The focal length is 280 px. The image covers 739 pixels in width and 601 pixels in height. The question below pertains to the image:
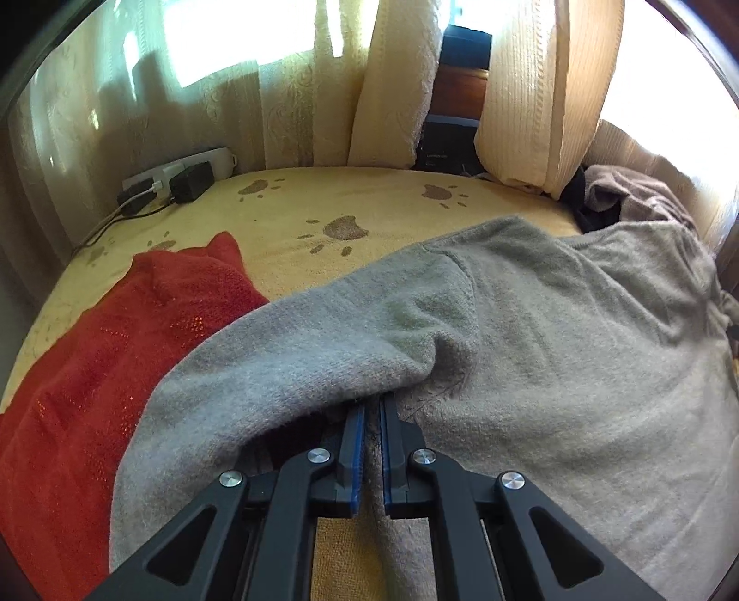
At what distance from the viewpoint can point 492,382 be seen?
0.142 meters

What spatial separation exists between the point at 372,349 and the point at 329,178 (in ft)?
0.924

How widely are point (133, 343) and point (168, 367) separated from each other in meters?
0.050

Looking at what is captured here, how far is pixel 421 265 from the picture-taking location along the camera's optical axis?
19.4 cm

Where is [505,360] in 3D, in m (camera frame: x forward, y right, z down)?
(0.152, 0.077, 0.020)

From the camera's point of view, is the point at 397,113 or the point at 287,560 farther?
the point at 397,113

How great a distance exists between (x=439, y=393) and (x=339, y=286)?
0.268ft

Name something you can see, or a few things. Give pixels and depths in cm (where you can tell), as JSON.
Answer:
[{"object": "grey sweater", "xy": [531, 333], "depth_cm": 16.4}, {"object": "red knitted garment", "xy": [116, 347]}, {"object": "curtains", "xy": [393, 79]}, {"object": "yellow paw-print bedspread", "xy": [296, 208], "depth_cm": 27.5}]

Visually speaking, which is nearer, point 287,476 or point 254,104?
point 287,476

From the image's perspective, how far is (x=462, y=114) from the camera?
0.285 m

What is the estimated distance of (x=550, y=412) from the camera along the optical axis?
12.5cm

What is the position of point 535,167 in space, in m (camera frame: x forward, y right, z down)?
(0.256, 0.189, -0.187)

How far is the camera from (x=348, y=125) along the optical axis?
29.0cm

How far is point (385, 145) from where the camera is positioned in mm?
307

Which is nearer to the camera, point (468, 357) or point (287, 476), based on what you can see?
point (287, 476)

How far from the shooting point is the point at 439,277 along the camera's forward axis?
181 millimetres

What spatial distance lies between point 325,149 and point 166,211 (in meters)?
0.240

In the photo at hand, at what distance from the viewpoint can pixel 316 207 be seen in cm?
27.5
